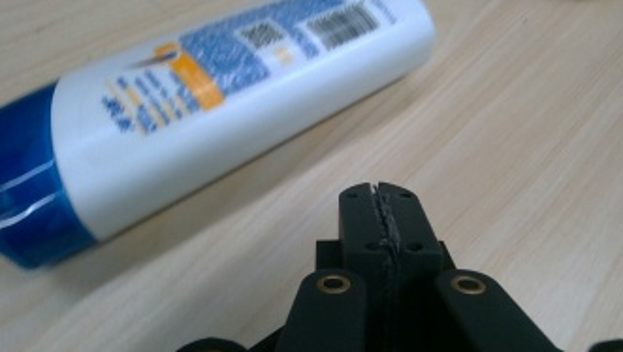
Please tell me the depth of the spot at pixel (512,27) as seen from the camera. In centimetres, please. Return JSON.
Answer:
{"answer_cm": 22.4}
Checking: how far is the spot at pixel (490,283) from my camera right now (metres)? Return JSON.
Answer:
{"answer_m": 0.070}
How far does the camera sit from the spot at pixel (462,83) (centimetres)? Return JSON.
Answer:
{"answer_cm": 19.7}
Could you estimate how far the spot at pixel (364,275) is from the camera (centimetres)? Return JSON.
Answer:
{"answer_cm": 7.7}
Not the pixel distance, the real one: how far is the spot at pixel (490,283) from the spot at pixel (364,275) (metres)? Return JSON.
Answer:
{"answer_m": 0.023}
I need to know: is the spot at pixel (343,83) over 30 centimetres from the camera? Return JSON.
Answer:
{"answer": false}
